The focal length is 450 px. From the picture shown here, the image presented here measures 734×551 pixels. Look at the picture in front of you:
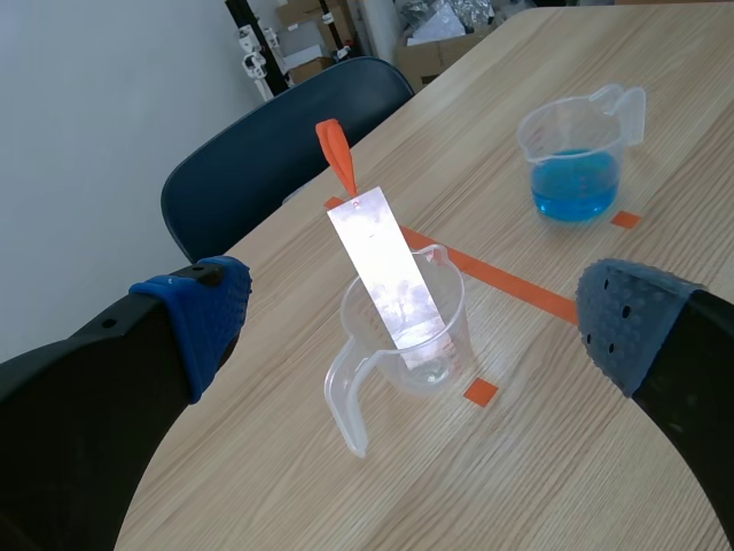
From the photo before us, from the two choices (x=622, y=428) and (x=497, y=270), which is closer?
(x=622, y=428)

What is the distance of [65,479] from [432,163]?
1.822ft

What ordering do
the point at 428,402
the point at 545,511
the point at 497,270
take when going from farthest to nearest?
1. the point at 497,270
2. the point at 428,402
3. the point at 545,511

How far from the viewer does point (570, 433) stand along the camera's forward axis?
311 millimetres

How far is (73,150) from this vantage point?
1047 mm

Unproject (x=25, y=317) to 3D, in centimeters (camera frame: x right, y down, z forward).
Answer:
(-68.5, 6.7, 88.5)

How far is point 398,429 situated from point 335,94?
1.818ft

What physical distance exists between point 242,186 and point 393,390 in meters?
0.44

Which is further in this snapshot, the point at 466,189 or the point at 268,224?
the point at 268,224

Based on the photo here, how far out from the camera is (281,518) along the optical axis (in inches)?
13.35

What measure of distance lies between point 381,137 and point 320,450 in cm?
46.2

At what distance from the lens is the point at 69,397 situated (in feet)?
0.22

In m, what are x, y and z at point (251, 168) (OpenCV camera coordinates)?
(-0.182, -0.176, 0.688)

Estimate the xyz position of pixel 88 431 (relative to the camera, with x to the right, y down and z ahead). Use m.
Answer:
(-0.044, 0.023, 0.070)

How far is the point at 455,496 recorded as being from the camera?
309 millimetres

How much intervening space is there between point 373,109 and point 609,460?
604 millimetres

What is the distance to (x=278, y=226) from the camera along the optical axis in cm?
59.8

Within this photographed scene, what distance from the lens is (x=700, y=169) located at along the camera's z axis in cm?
42.6

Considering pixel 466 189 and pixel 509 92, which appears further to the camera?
pixel 509 92

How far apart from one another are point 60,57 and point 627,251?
1.27 metres

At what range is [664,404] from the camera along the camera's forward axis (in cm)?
8.7

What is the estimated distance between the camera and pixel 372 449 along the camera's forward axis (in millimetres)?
351

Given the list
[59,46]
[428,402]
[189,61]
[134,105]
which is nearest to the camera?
[428,402]
